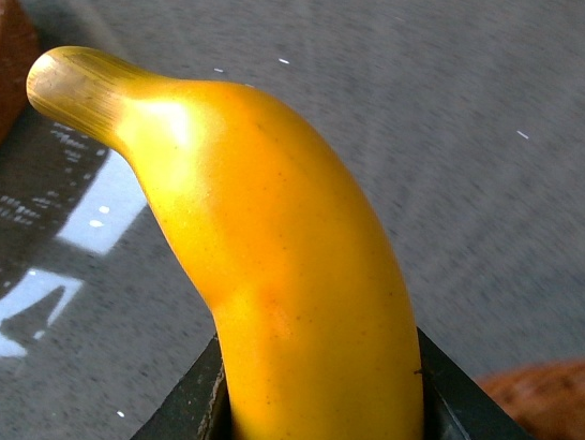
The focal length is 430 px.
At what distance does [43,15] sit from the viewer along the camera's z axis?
1.231 ft

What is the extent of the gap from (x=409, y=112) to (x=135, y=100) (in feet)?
0.794

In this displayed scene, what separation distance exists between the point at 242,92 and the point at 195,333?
216mm

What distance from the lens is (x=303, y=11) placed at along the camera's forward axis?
336mm

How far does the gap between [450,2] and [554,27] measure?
7.2 centimetres

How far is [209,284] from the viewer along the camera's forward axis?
0.243 feet

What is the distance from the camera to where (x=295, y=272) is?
6.9 centimetres

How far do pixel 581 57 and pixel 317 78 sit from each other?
0.176 m

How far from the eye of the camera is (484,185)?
0.270m

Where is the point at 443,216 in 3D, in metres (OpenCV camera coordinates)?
(0.093, -0.002, 0.267)

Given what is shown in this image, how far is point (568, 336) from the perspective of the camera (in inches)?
8.91

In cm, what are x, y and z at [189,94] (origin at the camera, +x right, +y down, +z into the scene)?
(-2.0, -2.4, 8.1)

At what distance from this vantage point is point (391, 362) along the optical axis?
0.070m

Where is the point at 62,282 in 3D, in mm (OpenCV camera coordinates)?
(-162, 44, 294)

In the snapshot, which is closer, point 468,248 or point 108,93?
point 108,93

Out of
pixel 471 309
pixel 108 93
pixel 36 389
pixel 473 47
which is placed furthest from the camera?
pixel 473 47

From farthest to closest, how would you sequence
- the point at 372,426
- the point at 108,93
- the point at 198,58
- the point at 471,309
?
the point at 198,58 → the point at 471,309 → the point at 108,93 → the point at 372,426

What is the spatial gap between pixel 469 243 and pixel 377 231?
7.91 inches

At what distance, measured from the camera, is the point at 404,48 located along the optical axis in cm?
31.2

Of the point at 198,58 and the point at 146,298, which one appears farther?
the point at 198,58

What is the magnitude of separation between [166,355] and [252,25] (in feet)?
0.836

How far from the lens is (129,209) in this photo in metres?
0.305

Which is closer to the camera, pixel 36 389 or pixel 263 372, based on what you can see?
pixel 263 372
